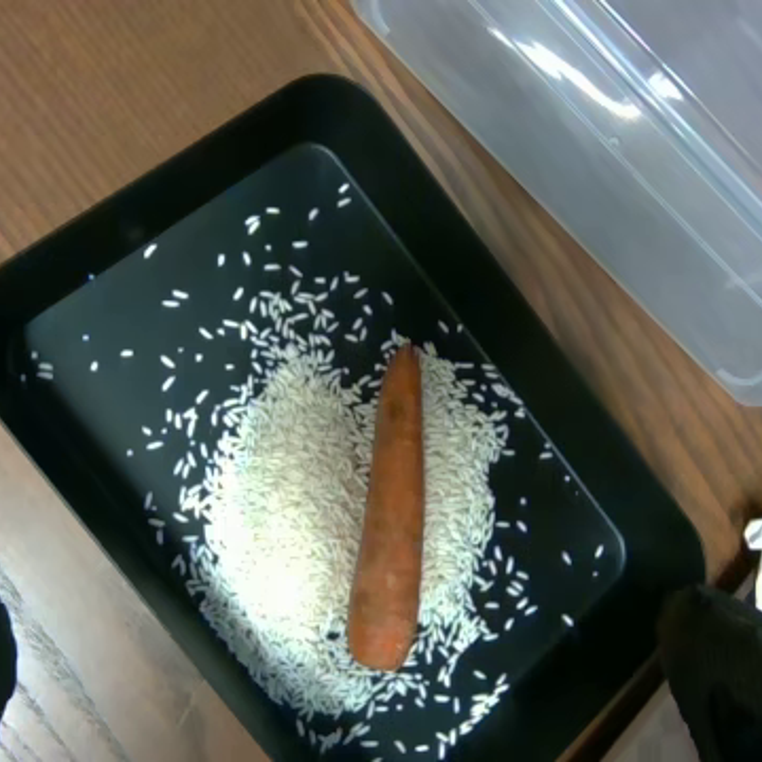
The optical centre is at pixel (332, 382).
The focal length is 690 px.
What translation vector, in cm, points from the camera to the carrot? Axes: x right, y down, z forward.
Answer: (2.0, 7.8, 26.3)
